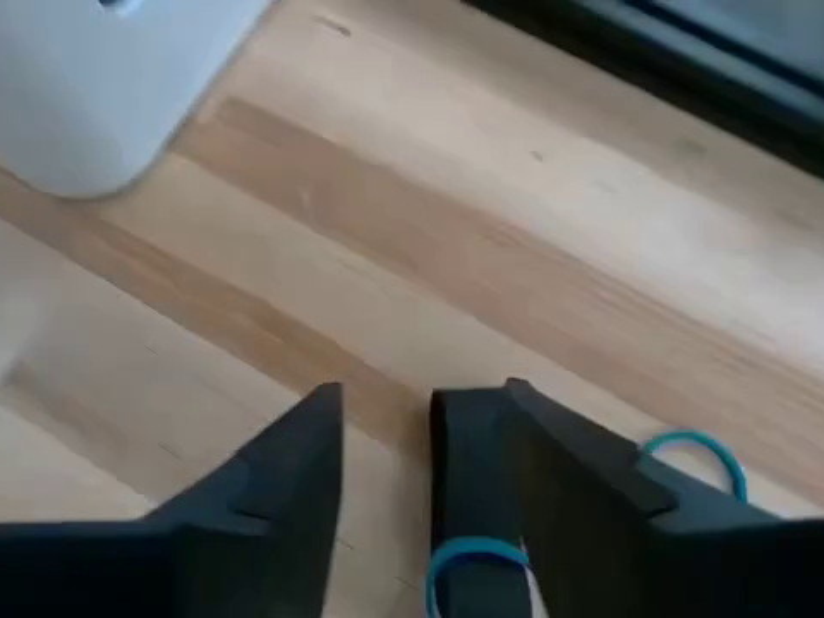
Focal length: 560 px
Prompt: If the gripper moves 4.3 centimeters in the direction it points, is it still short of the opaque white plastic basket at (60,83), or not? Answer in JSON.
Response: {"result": false}

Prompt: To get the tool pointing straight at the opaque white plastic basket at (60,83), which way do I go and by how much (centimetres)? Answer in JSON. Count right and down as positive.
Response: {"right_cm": -7.8, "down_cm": -6.0}

